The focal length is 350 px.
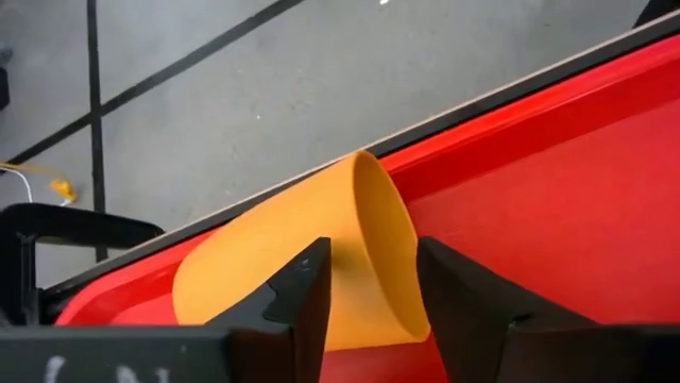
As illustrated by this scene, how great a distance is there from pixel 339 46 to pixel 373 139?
393mm

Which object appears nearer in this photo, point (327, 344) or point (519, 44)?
point (327, 344)

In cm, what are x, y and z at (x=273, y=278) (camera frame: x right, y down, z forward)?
(-1.5, 1.8, 7.5)

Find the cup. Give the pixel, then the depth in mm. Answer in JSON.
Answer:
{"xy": [356, 279], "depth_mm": 110}

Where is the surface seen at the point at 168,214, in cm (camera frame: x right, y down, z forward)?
(-67.8, 7.6, 133.3)

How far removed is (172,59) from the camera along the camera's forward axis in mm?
1530

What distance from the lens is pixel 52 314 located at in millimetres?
234

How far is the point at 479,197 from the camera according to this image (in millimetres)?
167

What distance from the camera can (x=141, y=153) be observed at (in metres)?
1.461

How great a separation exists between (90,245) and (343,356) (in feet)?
0.838

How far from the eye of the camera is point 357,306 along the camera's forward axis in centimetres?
11.2

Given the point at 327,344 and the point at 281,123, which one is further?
the point at 281,123

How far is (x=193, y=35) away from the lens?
4.980ft

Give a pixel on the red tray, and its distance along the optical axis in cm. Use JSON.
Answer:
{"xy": [553, 181], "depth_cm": 15.7}

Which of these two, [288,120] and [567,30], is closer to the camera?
[567,30]

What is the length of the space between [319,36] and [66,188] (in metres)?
1.291

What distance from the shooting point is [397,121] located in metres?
1.085

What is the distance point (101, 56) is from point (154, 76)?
44.5 centimetres

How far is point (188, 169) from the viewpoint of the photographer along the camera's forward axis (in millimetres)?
1349
